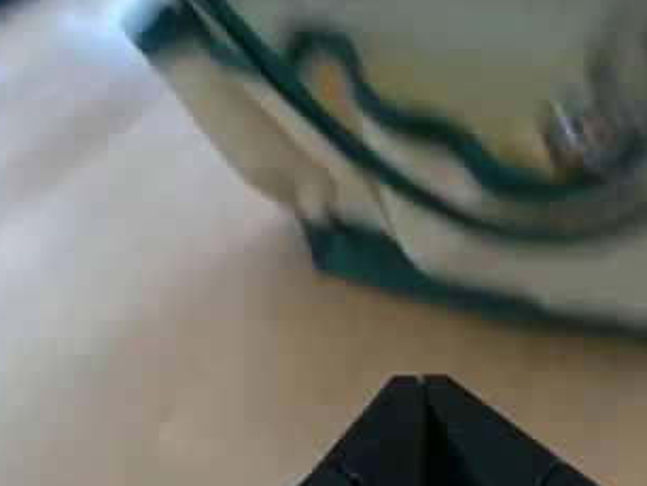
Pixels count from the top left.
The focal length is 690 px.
- the point at x=206, y=482 distance from lens: 18.7 cm.
- camera distance difference the point at x=446, y=155 vs the point at x=391, y=461: 7.7 cm.
- distance camera to the point at x=567, y=417: 18.0 cm.
